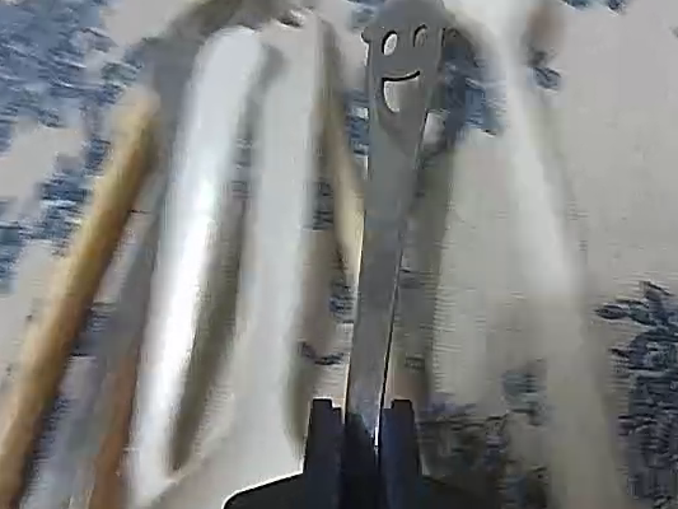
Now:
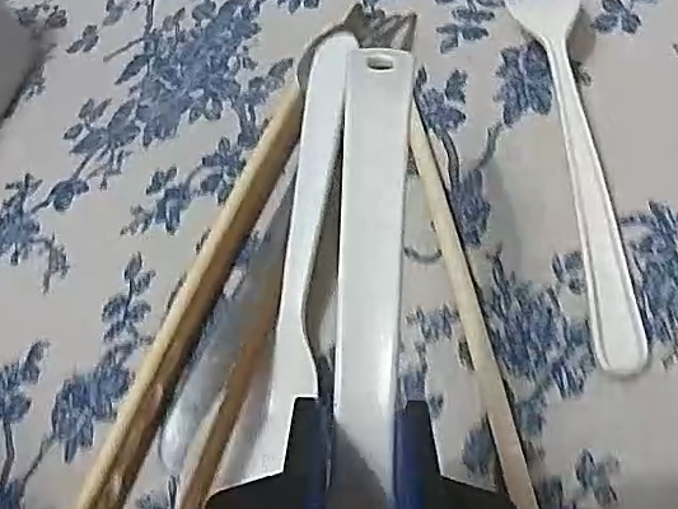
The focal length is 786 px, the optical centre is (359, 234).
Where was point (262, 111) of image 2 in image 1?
[112, 116]
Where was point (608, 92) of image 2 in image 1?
[585, 102]
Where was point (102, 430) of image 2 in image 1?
out of view
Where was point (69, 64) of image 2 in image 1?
out of view
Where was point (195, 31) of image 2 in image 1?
out of view
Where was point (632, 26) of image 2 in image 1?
out of view
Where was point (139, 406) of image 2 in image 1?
out of view
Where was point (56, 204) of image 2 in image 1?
out of view
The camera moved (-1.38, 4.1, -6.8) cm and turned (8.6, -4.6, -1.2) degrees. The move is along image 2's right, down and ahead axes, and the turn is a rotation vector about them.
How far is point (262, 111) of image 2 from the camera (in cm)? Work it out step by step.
In image 1: (112, 116)
Lens distortion: too large to triangulate
Depth by eye ≈ 27.2 cm
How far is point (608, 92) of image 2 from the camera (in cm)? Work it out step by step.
In image 1: (585, 102)
Lens distortion: too large to triangulate
Depth by eye ≈ 23.2 cm
